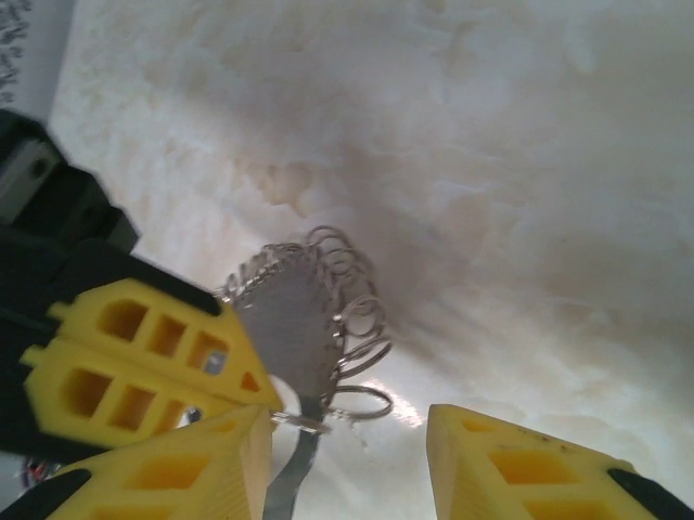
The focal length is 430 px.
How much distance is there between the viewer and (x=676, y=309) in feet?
0.384

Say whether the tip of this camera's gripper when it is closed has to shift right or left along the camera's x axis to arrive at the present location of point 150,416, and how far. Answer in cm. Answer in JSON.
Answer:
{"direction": "left", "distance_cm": 5.0}

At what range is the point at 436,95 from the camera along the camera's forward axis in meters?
0.174

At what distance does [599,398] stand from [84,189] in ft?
0.565

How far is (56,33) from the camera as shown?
1.855ft

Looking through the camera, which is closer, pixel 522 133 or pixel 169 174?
pixel 522 133

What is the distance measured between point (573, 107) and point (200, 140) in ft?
0.792

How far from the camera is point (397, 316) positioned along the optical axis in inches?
6.98

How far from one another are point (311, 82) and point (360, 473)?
0.193m

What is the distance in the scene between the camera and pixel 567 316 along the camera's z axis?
0.442 feet

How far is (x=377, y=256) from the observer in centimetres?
18.7

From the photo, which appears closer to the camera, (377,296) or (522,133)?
(522,133)

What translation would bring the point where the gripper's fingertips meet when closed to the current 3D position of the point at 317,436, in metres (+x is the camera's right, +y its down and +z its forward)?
(-0.015, 0.046, 0.107)

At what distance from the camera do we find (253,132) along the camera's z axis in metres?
0.257

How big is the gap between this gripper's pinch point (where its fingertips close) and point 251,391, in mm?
40

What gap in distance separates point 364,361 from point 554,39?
0.141 metres

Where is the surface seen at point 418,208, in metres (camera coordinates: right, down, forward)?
(0.029, -0.023, 0.175)

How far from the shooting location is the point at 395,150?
185mm

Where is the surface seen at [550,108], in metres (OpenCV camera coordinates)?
(0.069, -0.053, 0.144)

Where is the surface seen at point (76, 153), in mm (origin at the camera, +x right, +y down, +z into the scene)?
(-308, -127, 481)

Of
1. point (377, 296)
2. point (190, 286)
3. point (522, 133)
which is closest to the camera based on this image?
point (190, 286)

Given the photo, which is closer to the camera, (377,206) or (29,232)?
(29,232)

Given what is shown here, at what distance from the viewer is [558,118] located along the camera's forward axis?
0.142 m

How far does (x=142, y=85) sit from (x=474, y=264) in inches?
13.85

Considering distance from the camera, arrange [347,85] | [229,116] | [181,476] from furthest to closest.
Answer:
[229,116] → [347,85] → [181,476]

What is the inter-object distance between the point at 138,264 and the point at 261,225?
0.133 meters

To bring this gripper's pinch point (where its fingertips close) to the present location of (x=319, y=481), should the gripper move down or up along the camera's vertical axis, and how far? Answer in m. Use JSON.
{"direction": "down", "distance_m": 0.066}
